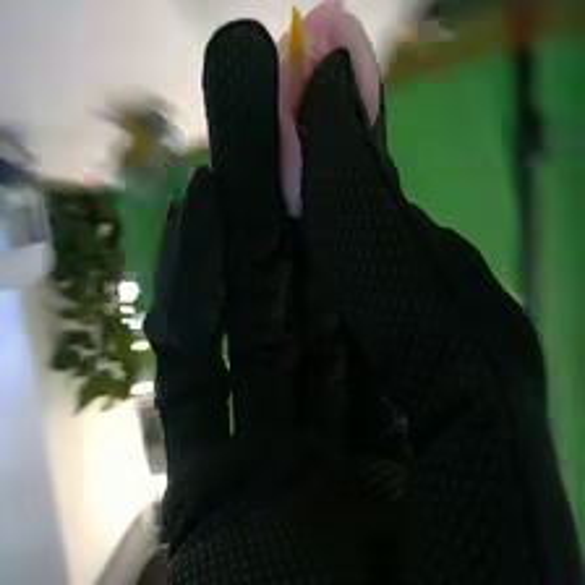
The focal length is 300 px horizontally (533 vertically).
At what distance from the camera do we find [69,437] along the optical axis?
251.8 cm

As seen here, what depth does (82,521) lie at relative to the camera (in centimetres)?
261.8

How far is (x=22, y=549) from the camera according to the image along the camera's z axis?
2.387 meters

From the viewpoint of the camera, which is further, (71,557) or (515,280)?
(71,557)

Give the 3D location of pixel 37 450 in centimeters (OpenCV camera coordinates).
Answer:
(-204.9, 71.7, 232.9)

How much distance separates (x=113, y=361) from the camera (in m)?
2.742

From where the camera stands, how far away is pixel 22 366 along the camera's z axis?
2.264 meters

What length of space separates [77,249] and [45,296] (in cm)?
31.0

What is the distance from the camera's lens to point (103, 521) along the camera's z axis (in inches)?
111.18

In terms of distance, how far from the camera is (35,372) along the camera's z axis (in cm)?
227.2

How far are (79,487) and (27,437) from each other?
0.482m

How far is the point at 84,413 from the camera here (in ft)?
8.714

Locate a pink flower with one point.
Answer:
(343, 27)

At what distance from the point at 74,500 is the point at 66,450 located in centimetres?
27.2

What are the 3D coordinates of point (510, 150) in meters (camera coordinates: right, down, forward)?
(0.260, -0.095, 0.353)

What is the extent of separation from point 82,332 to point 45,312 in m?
0.272
